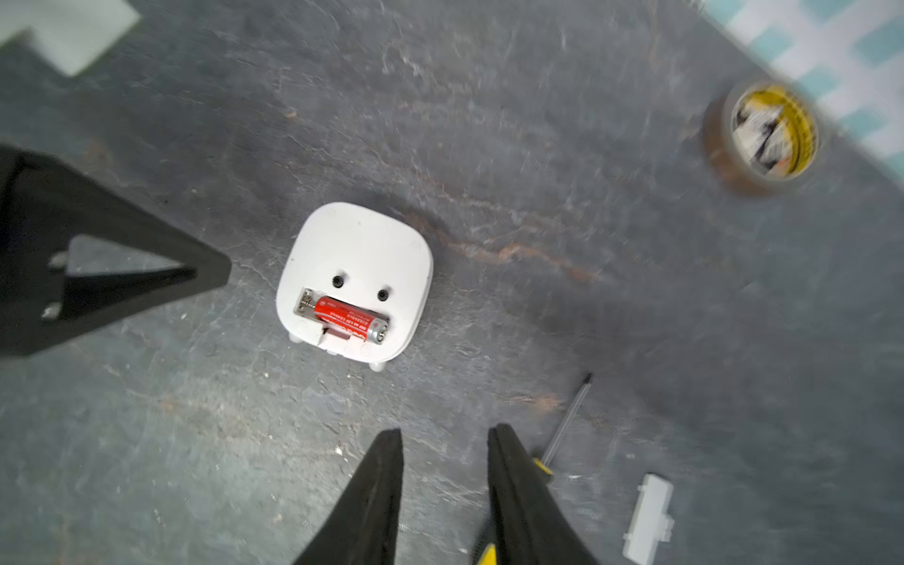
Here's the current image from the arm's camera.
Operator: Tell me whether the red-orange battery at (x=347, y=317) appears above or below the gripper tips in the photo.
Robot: above
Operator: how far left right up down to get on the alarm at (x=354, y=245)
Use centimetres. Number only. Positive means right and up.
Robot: -6.0, 1.2
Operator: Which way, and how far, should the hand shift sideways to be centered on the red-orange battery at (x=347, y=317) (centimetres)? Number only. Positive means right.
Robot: -6.1
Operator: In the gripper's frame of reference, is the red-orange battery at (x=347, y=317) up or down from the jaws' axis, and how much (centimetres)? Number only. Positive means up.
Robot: -2.2
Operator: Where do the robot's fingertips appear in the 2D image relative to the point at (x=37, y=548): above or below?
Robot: above
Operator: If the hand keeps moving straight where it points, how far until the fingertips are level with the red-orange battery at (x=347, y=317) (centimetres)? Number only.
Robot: 10.0
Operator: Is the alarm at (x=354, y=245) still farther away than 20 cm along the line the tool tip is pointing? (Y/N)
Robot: N
